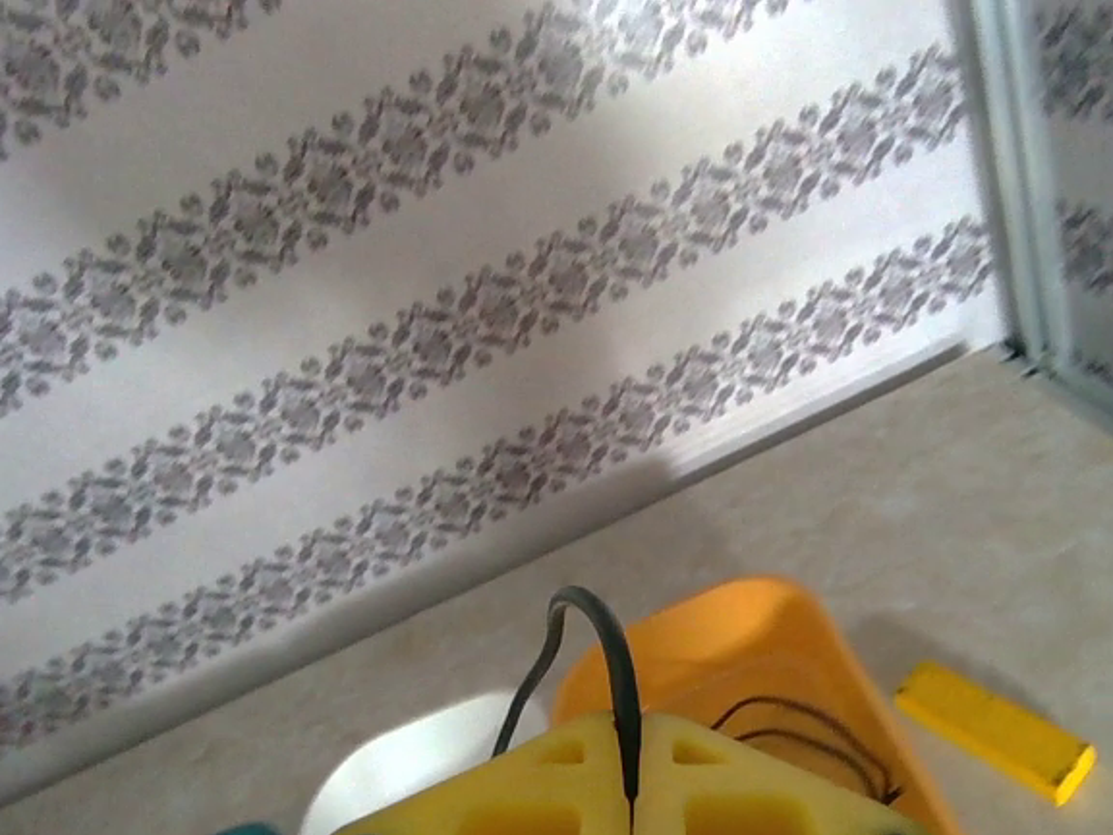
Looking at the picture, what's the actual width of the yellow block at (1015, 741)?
Roughly 3.1cm.

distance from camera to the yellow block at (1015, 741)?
Its depth is about 36.2cm.

